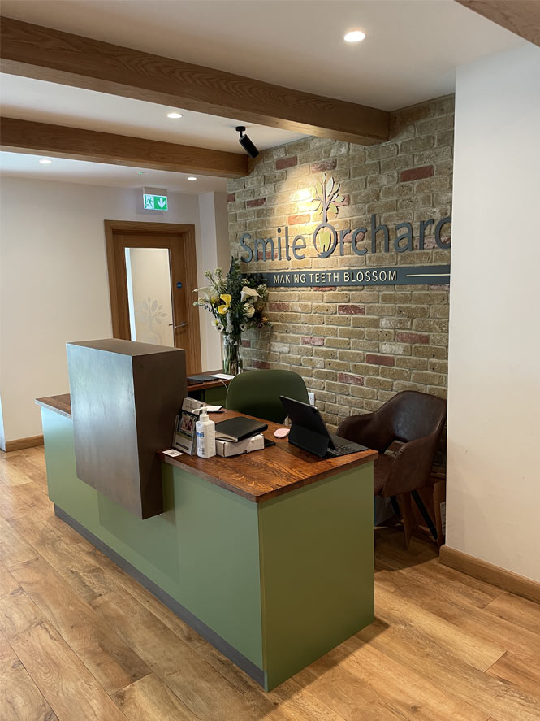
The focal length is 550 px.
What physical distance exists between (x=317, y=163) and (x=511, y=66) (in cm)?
158

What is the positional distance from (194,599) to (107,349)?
120 cm

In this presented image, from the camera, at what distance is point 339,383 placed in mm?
3848

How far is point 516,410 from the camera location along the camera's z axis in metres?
2.59

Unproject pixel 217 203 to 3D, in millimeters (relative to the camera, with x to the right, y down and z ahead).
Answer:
(-594, -1764, 6176)

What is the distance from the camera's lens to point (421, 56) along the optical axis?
2471 mm

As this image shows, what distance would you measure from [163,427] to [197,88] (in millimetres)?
1554

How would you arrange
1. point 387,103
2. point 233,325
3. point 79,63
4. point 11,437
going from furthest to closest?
point 11,437, point 233,325, point 387,103, point 79,63

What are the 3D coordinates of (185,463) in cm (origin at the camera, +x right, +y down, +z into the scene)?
(-35, 43, 227)

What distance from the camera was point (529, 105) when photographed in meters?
2.40

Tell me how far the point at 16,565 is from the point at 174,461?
1.47 meters

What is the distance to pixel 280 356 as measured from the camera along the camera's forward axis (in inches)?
171

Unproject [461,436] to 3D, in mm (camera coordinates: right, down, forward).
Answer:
(993, 396, 2844)

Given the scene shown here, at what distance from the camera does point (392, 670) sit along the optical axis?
2168 mm

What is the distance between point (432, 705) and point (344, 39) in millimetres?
2601

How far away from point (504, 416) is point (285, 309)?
6.60ft

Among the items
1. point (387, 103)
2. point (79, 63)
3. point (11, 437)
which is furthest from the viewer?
point (11, 437)

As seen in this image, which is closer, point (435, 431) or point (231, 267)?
point (435, 431)

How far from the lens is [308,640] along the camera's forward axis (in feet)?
7.21

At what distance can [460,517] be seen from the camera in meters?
2.88

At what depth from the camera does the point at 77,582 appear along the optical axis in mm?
2912

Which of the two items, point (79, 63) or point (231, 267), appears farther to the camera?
point (231, 267)

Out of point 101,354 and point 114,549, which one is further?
point 114,549
